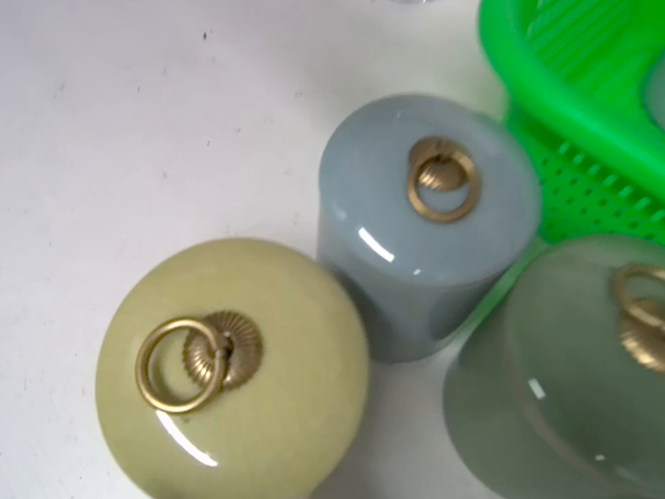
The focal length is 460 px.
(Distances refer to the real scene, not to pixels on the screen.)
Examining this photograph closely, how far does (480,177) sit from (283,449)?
0.105m

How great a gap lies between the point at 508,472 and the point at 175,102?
0.268 metres

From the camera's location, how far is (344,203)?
16.2cm

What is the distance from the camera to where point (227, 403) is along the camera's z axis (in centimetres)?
11.8

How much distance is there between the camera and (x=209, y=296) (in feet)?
0.443

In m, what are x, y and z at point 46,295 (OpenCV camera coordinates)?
(-0.149, 0.023, 0.226)

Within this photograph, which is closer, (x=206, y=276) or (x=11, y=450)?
(x=206, y=276)

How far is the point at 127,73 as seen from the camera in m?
0.308

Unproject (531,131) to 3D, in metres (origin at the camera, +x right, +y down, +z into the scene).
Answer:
(0.087, -0.048, 0.215)

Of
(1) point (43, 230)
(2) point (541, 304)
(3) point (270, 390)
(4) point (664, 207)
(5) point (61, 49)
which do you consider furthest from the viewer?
(5) point (61, 49)

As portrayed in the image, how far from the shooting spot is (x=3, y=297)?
0.736 feet

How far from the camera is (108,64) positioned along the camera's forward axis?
31.1cm

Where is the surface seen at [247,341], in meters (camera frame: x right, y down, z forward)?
(-0.024, 0.025, 0.126)

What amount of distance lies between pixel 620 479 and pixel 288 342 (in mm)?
98

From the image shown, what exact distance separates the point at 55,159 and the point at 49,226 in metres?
0.045

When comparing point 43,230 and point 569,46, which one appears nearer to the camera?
point 43,230

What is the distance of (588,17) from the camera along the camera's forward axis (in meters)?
0.288

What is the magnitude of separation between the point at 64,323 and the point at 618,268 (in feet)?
0.780

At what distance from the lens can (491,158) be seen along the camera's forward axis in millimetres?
172

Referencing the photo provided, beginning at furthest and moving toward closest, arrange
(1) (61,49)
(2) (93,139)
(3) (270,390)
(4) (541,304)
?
(1) (61,49), (2) (93,139), (4) (541,304), (3) (270,390)

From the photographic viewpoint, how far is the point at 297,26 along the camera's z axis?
34.1 centimetres

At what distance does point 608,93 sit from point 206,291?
1.016ft
